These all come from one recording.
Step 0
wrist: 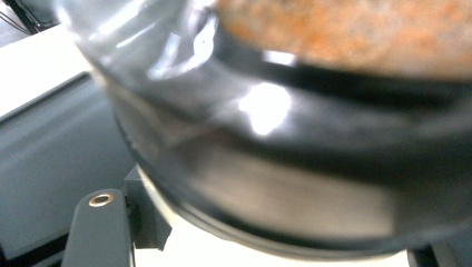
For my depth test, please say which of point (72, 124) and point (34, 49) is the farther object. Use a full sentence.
Of point (72, 124) and point (34, 49), the more distant from the viewpoint is point (34, 49).
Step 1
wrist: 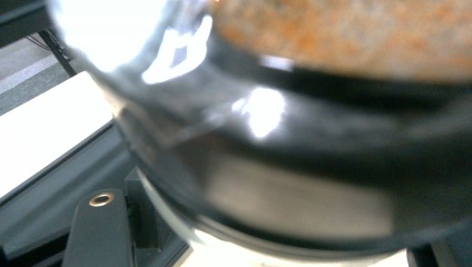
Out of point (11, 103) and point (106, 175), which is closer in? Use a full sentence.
Between point (11, 103) and point (106, 175), the one more in the foreground is point (106, 175).
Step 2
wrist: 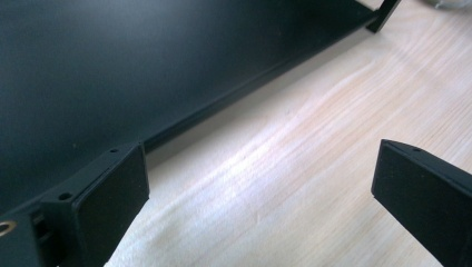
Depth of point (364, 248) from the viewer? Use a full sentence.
The camera sees point (364, 248) at a depth of 11.8 cm.
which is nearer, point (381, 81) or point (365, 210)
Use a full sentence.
Of point (381, 81) and point (365, 210), the camera is closer to point (365, 210).
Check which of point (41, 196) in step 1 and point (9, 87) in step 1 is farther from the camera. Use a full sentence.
Between point (9, 87) in step 1 and point (41, 196) in step 1, the one that lies farther from the camera is point (9, 87) in step 1.
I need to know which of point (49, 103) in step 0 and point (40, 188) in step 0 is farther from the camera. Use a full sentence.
From the camera's viewpoint, the farther of point (49, 103) in step 0 and point (40, 188) in step 0 is point (49, 103) in step 0.
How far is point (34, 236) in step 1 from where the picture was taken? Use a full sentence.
Point (34, 236) in step 1 has a depth from the camera of 26.1 cm.
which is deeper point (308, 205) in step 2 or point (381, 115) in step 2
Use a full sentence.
Of point (308, 205) in step 2 and point (381, 115) in step 2, the more remote from the camera is point (381, 115) in step 2.
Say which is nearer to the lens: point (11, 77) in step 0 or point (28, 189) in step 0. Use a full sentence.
Depth-wise, of point (11, 77) in step 0 and point (28, 189) in step 0, the nearer is point (28, 189) in step 0.
